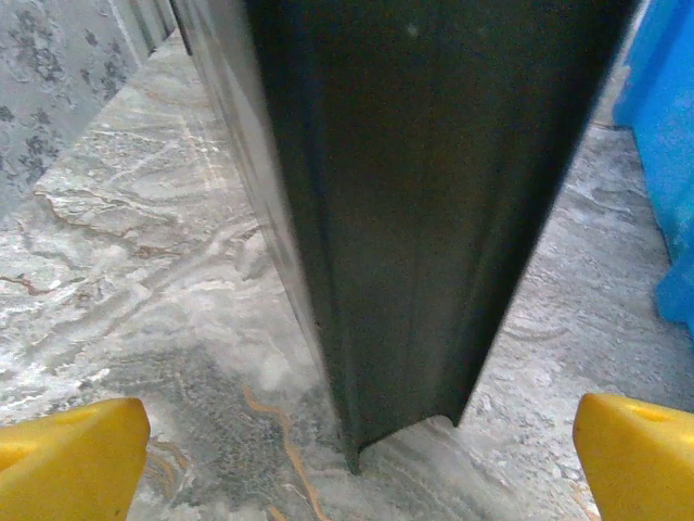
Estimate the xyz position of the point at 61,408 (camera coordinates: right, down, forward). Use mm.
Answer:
(-116, 59, 167)

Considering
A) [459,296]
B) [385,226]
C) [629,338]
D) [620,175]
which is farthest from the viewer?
[620,175]

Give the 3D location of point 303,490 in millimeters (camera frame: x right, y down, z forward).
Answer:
(-17, 78, 144)

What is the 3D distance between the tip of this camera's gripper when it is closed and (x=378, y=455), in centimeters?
6.6

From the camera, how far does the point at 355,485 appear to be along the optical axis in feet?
0.471

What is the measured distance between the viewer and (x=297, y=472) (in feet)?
0.483

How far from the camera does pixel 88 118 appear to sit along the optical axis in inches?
14.07

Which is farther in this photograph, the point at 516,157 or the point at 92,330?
the point at 92,330

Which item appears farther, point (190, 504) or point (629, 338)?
point (629, 338)

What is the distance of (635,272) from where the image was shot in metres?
0.190

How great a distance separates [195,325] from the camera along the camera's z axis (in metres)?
0.188

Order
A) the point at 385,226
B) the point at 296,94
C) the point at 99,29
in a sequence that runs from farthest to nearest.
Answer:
the point at 99,29 → the point at 385,226 → the point at 296,94

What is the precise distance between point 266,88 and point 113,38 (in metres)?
0.436

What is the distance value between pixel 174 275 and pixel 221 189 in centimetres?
6.2

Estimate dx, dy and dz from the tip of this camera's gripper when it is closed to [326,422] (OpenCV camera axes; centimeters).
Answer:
(-1.1, 2.5, 6.5)

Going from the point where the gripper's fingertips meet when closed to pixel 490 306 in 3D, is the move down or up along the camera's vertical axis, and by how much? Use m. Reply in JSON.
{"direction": "up", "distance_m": 0.025}

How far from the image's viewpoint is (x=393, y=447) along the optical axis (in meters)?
0.150

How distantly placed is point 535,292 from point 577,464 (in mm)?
71

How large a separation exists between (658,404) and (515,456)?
5.8cm

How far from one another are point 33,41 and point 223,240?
0.776 feet

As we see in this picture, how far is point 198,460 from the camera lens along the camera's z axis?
0.152 metres

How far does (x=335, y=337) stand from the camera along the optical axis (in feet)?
0.260

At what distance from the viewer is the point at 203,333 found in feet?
0.607

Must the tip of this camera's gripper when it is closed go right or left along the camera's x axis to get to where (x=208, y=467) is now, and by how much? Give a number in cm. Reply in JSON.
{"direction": "left", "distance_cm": 5.2}

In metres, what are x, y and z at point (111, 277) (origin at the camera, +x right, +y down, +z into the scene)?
(-0.119, 0.008, 0.209)

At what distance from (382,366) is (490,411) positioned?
0.077 metres

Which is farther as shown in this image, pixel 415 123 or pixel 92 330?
pixel 92 330
